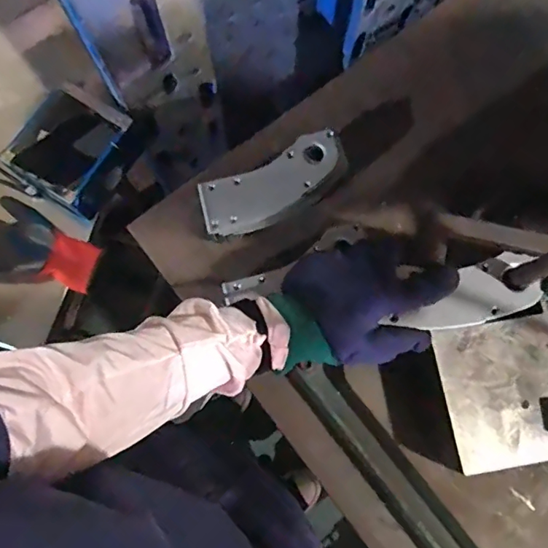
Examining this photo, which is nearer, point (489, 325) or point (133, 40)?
point (489, 325)

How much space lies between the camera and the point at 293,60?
3.443 feet

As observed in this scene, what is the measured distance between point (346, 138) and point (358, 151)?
2.4cm

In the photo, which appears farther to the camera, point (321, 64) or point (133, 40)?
point (321, 64)

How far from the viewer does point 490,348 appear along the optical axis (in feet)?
1.500

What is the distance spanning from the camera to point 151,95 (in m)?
0.685

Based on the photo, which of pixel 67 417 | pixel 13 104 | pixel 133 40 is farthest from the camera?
pixel 13 104

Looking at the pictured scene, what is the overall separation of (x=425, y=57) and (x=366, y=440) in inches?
19.96

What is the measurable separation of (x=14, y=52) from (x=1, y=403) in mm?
631

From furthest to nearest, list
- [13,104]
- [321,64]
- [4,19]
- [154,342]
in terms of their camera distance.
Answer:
[321,64] > [13,104] > [4,19] > [154,342]

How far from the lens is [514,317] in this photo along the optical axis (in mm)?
465

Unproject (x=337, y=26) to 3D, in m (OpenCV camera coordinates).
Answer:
(0.122, -0.480, 0.963)

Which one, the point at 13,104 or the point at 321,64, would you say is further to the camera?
the point at 321,64

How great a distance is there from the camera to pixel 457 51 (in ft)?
2.227

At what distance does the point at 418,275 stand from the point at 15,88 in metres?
0.679

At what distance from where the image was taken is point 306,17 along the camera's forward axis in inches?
37.56

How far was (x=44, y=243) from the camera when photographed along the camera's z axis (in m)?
0.694

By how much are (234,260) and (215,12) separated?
0.447 meters

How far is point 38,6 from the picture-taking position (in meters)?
0.693

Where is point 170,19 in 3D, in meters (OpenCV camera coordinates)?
(-0.123, -0.305, 0.594)

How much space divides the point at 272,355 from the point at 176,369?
3.31 inches

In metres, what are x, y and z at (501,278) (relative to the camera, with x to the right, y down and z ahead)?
(0.217, 0.005, 0.472)

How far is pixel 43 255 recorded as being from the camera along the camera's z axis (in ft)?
2.285
